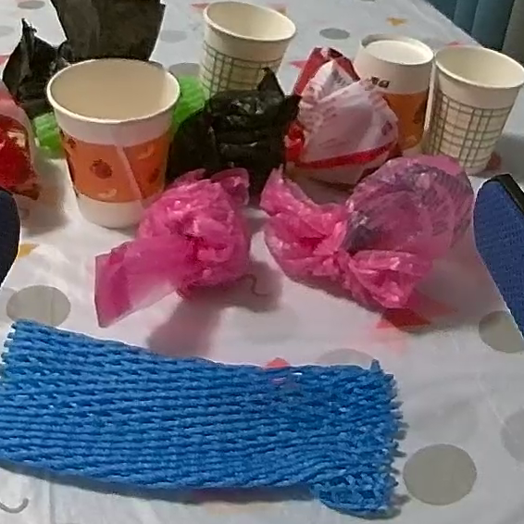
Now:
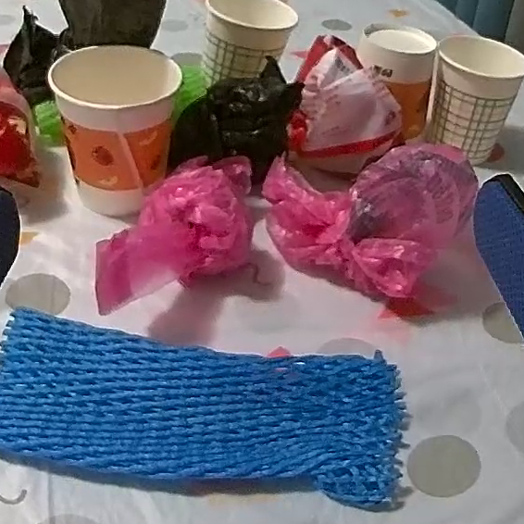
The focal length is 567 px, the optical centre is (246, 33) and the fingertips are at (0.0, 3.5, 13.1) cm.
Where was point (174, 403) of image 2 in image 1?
[173, 413]
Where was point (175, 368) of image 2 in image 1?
[173, 379]
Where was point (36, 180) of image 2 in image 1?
[36, 192]
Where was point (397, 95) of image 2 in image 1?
[394, 106]
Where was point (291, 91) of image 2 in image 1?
[288, 103]
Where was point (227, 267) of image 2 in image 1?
[225, 278]
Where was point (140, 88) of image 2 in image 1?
[138, 101]
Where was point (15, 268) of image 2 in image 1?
[14, 274]
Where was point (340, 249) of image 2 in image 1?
[336, 261]
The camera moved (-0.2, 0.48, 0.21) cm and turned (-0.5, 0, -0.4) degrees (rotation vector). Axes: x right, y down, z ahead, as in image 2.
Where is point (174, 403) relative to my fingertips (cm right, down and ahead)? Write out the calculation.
Match in image 1: (173, 413)
Lens distortion: too large to triangulate
Depth ≈ 19.1 cm
Right of the camera ≈ -2.9 cm
Down from the camera ≈ 14.9 cm
From the fingertips = (right, down, depth) − fingertips = (-2.9, 14.9, 19.1) − (0.0, 3.5, 13.1) = (-2.9, 11.4, 6.0) cm
Is that point where the fingertips would close? no
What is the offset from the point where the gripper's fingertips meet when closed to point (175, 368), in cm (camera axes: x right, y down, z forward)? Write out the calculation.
Match in image 1: (173, 379)
Lens distortion: too large to triangulate
Depth ≈ 20.8 cm
Right of the camera ≈ -3.0 cm
Down from the camera ≈ 14.2 cm
From the fingertips = (right, down, depth) − fingertips = (-3.0, 14.2, 20.8) − (0.0, 3.5, 13.1) = (-3.0, 10.7, 7.7) cm
Is that point where the fingertips would close? no
